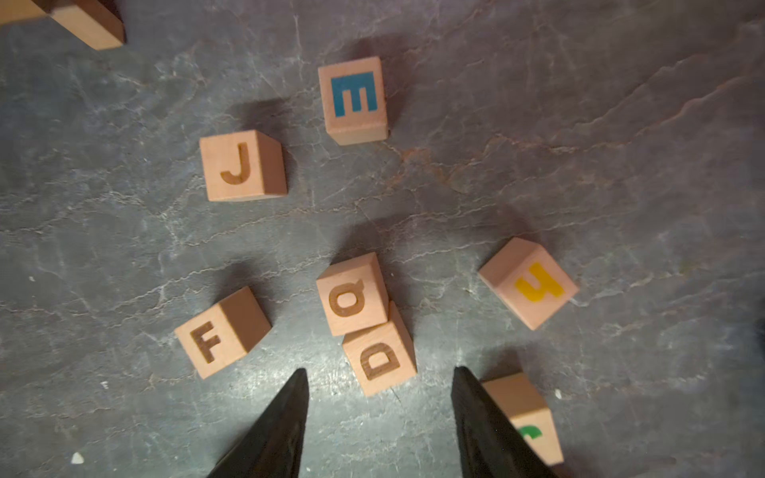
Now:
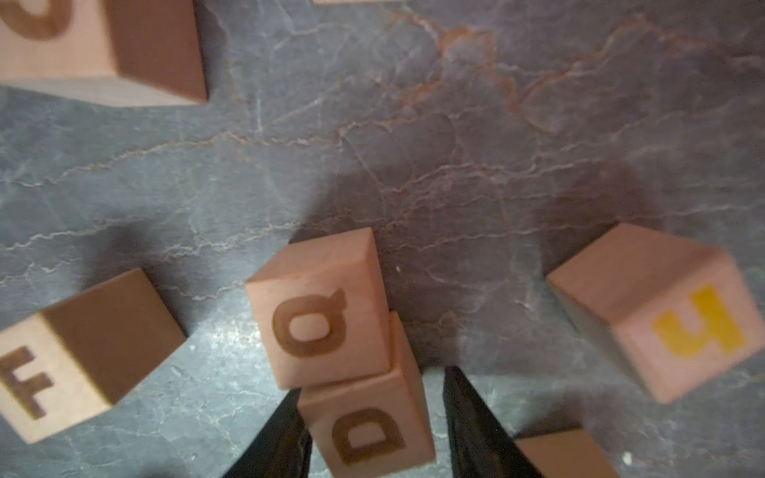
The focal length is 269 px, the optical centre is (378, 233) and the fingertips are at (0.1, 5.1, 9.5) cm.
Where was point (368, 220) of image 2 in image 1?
[373, 248]
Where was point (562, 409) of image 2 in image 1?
[506, 359]
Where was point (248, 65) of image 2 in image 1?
[307, 175]
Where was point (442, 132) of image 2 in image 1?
[408, 198]
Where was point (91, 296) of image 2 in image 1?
[235, 296]
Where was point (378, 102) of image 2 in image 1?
[373, 187]
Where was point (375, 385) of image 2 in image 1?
[381, 330]
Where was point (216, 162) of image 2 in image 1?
[290, 224]
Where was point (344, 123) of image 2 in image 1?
[357, 198]
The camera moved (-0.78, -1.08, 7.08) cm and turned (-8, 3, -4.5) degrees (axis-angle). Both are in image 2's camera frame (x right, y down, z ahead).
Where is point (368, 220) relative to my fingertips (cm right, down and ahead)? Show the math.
Match in image 1: (373, 248)
Lens distortion: small, but non-square pixels can throw off triangulation
Depth ≈ 8.9 cm
Right of the camera = (x - centre x) × depth / focal length = (368 - 378) × 8.9 / 269 = -0.3 cm
Down from the camera = (y - centre y) × depth / focal length = (220 - 233) × 8.9 / 269 = -0.4 cm
From the fingertips = (right, down, depth) - fingertips = (-0.3, -0.4, 8.9) - (0.1, 5.1, 9.5) = (-0.4, -5.5, -0.6) cm
Between the fingers? no
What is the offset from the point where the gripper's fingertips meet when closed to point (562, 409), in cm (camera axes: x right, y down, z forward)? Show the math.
Match in image 1: (506, 359)
Lens distortion: small
With the camera's turn undone = (506, 359) rotated by (8, -3, 4.5) degrees = (475, 322)
Disparity in x = 475 - 562 = -87 px
Pixels from centre = 475 - 378 = 97 px
Depth = (focal length × move right - pixels from centre × move ahead) / disparity = (269 × (-0.78) - 97 × 7.08) / (-87) = (-209.82 - 686.76) / (-87) = -896.58 / (-87) = 10.3 cm
Right of the camera ≈ 7.1 cm
Down from the camera ≈ 6.3 cm
From the fingertips = (right, down, depth) - fingertips = (7.1, 6.3, 10.3) - (0.1, 5.1, 9.5) = (7.0, 1.2, 0.8) cm
Between the fingers? no
